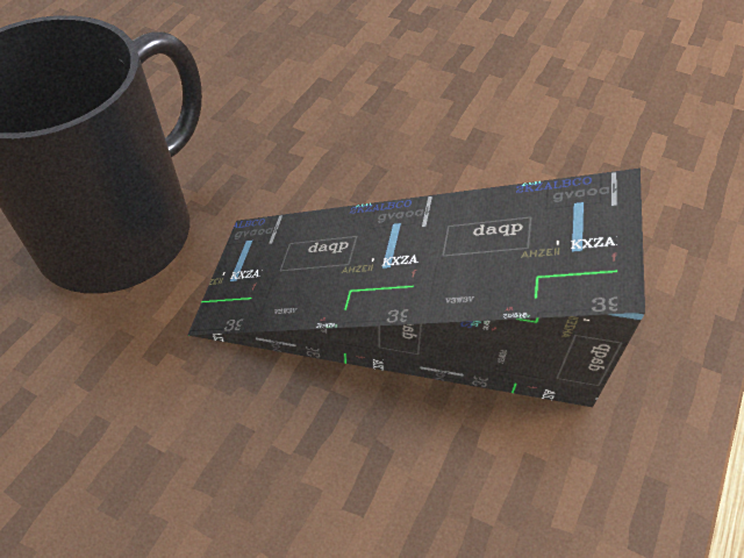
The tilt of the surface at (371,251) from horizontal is 22 deg.
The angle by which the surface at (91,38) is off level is 90 deg.
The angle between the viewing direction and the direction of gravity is 37 deg.
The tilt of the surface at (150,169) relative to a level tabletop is 90 deg.
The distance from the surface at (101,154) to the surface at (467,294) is 16 cm.
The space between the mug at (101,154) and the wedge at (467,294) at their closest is 2 cm.
